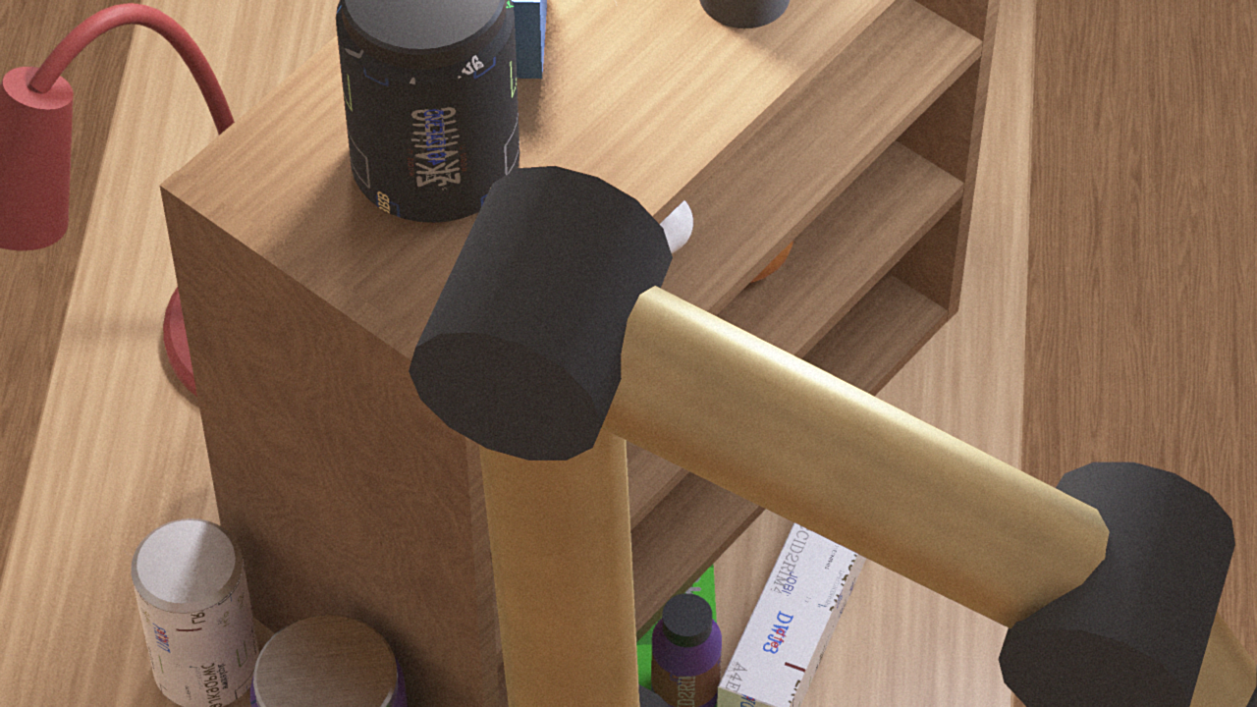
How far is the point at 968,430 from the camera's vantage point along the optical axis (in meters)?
2.189

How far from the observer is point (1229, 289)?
3380 millimetres

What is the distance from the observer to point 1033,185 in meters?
3.458

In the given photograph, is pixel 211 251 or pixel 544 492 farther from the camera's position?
pixel 211 251

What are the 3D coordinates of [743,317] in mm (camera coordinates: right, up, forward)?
(71, 22, 2058)

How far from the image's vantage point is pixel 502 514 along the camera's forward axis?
1581 millimetres

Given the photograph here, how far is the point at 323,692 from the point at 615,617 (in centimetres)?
32.4

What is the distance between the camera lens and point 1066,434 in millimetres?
3275

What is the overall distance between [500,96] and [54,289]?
69.18 inches

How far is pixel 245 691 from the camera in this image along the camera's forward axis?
6.781 feet

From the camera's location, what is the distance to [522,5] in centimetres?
176.8

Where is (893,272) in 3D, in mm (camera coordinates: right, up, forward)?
(177, 54, 2243)

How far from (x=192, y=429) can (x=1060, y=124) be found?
1536 mm

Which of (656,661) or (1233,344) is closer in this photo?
(656,661)

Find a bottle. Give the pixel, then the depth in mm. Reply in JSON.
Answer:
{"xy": [686, 653], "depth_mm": 2005}

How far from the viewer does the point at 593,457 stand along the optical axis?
5.041ft

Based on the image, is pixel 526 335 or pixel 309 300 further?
pixel 309 300

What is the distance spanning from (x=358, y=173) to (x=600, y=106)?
0.465ft
